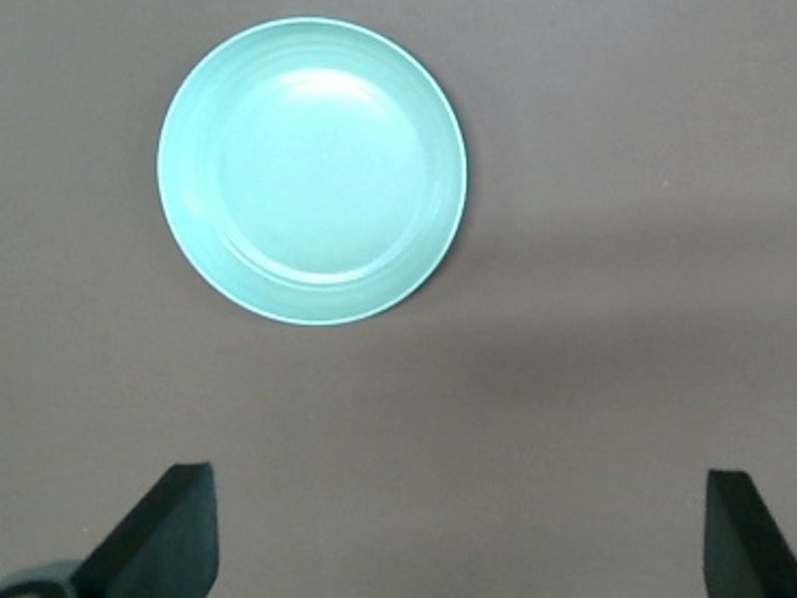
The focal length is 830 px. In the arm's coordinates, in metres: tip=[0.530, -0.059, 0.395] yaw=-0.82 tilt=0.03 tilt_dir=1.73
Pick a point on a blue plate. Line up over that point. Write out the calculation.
Blue plate: pixel (310, 138)
Where the gripper would land: (514, 212)
Offset right in the image ≈ -0.135 m
Offset up in the image ≈ 0.051 m
Image right, in the arm's axes = (cos(yaw), sin(yaw)) = (cos(-0.82), sin(-0.82)) = (0.682, -0.731)
Image up, in the arm's axes = (-sin(yaw), cos(yaw)) = (0.731, 0.682)
Move = offset right * image right + offset up * image up = -0.135 * (0.682, -0.731) + 0.051 * (0.731, 0.682) = (-0.055, 0.133) m
New position = tip + move = (0.530, -0.059) + (-0.055, 0.133) = (0.475, 0.074) m
Distance to move = sqrt((-0.055)^2 + 0.133^2) = 0.144 m
Lined up to begin with (within 0.02 m)? 0.144 >= 0.02, so no
